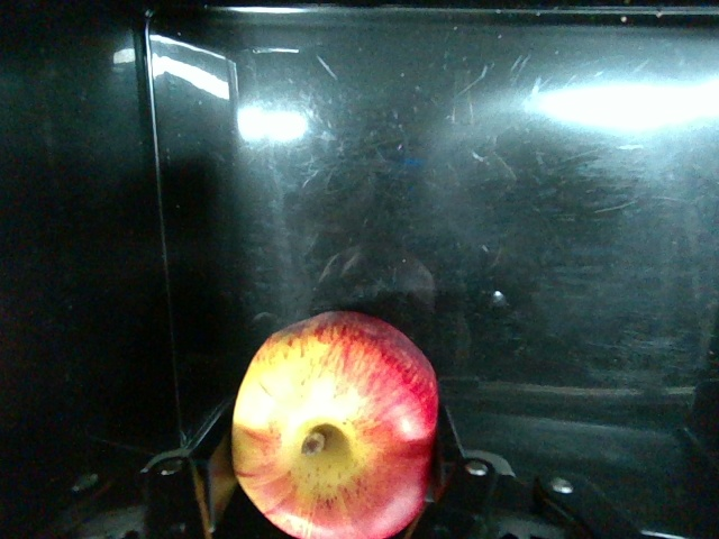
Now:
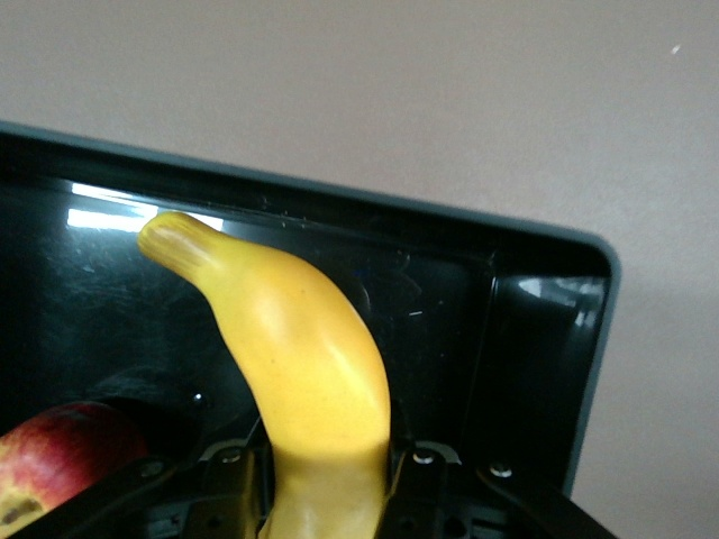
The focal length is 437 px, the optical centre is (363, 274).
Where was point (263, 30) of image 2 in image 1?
out of view
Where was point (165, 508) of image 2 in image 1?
on the gripper
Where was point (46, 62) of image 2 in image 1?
out of view
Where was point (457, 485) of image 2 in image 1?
on the gripper
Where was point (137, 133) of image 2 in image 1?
out of view
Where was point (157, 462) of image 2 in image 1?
on the gripper
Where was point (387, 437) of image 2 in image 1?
moved
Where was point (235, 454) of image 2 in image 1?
on the gripper
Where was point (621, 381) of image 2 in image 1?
out of view
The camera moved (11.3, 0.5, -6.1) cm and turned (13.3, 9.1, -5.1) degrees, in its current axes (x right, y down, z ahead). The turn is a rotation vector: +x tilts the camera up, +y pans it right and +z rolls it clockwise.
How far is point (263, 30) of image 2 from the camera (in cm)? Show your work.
In image 1: out of view, so can't triangulate
Depth ≈ 23.6 cm
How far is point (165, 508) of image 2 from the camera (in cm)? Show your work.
In image 1: it moves with the camera, so can't triangulate
Depth ≈ 10.5 cm
